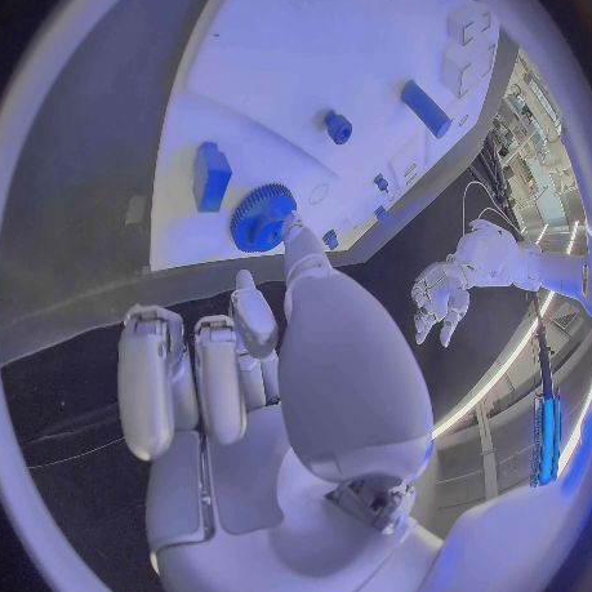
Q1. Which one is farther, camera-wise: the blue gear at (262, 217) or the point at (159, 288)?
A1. The point at (159, 288).

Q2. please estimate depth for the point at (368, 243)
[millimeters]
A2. Roughly 494 mm.

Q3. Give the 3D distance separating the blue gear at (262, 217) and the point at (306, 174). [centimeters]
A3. Roughly 5.0 cm.

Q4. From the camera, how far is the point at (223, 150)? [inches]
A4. Roughly 3.1 in.

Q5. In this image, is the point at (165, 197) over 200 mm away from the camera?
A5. Nope.

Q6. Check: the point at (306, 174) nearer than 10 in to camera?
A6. Yep.

